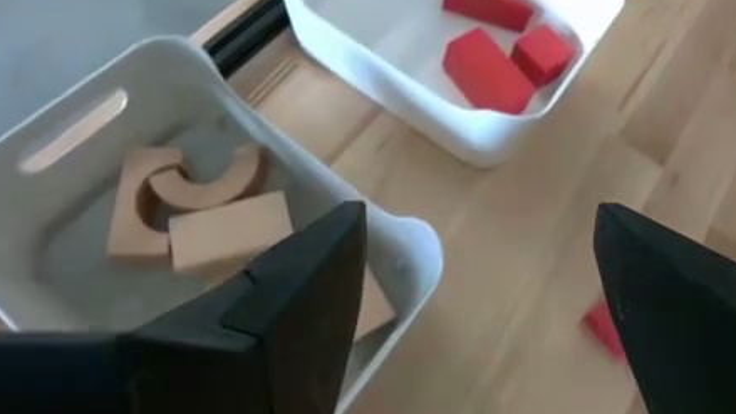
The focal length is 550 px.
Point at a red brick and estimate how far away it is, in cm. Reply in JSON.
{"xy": [483, 72], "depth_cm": 36.5}
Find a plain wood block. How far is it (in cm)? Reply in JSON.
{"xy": [223, 233], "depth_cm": 29.0}
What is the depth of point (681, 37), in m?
0.45
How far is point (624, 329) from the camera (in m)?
0.09
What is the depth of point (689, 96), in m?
0.42
